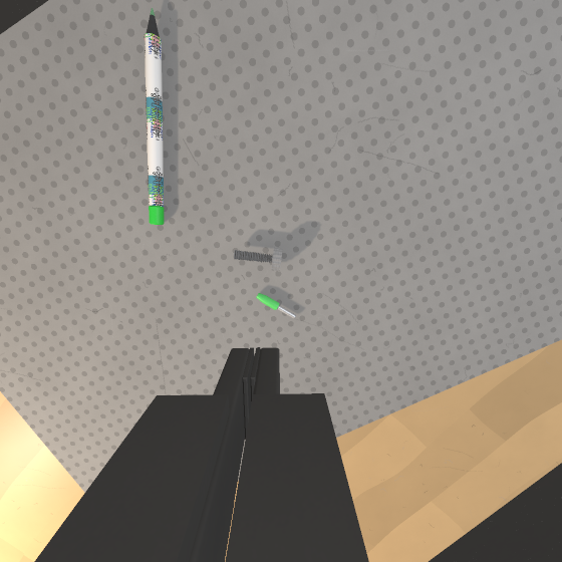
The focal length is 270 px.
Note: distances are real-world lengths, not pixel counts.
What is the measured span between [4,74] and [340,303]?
1.023 ft

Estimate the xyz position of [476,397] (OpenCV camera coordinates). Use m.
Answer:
(0.185, 0.111, 0.254)

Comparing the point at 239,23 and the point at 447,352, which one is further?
the point at 447,352

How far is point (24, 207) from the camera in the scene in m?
0.22

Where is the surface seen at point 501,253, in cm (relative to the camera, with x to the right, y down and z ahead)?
(18.5, -2.3, 22.4)

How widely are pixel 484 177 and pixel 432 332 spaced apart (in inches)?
5.28

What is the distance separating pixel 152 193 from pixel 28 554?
1.392 feet

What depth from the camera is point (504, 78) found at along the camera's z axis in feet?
0.65

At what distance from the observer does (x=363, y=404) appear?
256mm

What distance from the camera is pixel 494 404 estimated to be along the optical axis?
255 mm

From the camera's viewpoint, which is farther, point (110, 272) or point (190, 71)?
point (110, 272)

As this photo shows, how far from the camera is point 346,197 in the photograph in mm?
215

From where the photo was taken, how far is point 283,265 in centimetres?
22.7

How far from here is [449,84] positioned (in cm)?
19.8

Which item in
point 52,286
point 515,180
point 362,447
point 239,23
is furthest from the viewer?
point 362,447

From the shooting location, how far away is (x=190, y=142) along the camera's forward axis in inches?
8.16

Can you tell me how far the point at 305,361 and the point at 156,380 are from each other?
0.14 meters

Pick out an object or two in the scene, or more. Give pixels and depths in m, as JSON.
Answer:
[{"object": "pen", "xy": [154, 120], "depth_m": 0.195}, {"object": "bolt", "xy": [261, 257], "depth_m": 0.213}, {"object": "plug", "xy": [274, 304], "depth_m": 0.227}]
